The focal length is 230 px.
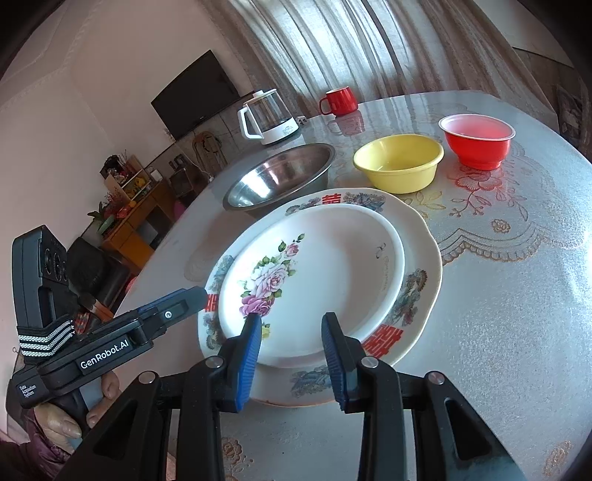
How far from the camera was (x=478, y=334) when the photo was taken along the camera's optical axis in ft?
0.354

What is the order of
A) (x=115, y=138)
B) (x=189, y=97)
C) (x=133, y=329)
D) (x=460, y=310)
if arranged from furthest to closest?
(x=115, y=138) → (x=189, y=97) → (x=460, y=310) → (x=133, y=329)

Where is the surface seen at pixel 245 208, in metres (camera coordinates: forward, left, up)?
(0.261, 0.054, 0.059)

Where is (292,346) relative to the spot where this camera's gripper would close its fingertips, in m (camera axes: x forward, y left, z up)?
(0.027, 0.000, -0.027)

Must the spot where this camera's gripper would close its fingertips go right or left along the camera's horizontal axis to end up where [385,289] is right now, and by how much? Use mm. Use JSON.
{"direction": "right", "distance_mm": 60}

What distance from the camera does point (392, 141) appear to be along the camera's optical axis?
0.261 meters

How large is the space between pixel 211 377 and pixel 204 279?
0.241 m

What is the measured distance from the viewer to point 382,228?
6.40 inches

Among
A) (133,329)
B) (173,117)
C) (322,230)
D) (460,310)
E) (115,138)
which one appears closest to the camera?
(133,329)

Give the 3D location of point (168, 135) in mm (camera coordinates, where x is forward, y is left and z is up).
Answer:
(2051, 1394, 1406)

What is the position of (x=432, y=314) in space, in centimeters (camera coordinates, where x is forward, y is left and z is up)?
(13.7, -10.1, -4.0)

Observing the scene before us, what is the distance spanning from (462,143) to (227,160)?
2365mm

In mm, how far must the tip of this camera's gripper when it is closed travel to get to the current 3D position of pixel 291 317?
48

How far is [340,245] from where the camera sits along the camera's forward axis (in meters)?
0.198

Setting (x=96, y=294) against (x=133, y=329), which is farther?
(x=96, y=294)

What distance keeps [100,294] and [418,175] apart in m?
2.748

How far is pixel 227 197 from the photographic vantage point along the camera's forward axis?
0.319 m

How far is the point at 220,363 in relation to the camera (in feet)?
0.248

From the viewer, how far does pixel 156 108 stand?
5.813 feet

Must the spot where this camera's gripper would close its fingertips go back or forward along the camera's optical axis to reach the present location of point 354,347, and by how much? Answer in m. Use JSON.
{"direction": "back", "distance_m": 0.043}

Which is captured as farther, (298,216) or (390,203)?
(298,216)

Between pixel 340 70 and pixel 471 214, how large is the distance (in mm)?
1733

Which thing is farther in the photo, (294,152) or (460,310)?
(294,152)

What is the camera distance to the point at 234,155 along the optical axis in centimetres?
214.9

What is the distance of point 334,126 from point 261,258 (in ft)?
1.619

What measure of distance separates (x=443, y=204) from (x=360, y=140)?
267 millimetres

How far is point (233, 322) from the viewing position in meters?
0.174
